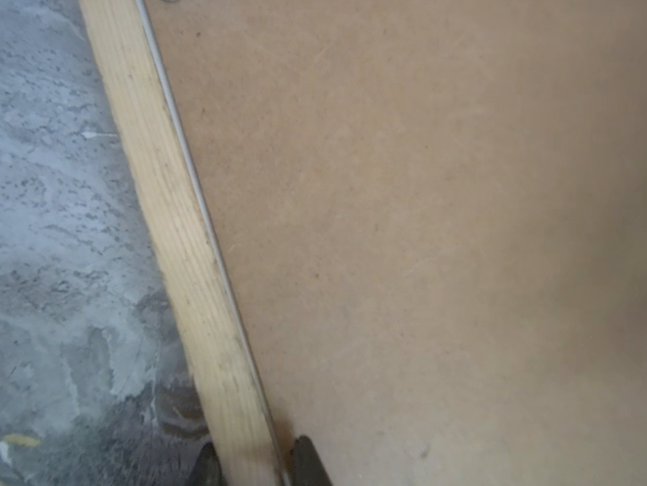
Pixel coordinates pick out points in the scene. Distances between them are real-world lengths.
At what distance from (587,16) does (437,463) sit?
6.24 inches

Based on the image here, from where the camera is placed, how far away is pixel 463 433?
0.380ft

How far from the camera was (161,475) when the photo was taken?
0.09 meters

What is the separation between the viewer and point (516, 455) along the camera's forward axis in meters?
0.12

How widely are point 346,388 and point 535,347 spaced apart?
0.07 m

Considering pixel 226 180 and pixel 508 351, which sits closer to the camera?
pixel 226 180

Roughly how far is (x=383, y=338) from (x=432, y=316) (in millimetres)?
18

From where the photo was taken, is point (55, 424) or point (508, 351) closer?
point (55, 424)

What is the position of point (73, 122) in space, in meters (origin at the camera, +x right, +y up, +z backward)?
(-0.076, 0.034, -0.093)

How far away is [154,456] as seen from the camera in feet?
0.30

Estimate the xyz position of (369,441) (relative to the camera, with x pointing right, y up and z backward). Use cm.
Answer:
(1.3, -5.6, -10.5)

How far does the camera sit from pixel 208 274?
0.284 ft

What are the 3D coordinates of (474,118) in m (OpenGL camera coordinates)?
(0.048, 0.038, -0.130)

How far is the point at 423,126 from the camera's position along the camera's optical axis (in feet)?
0.40

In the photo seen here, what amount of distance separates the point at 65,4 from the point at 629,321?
213 millimetres

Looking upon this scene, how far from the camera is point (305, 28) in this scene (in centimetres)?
11.3

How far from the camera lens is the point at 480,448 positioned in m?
0.12

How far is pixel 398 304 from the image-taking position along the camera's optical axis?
112mm

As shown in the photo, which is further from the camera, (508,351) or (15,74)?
(508,351)

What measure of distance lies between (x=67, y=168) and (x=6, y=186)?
0.057 ft

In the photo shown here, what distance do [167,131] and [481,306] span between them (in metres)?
0.11
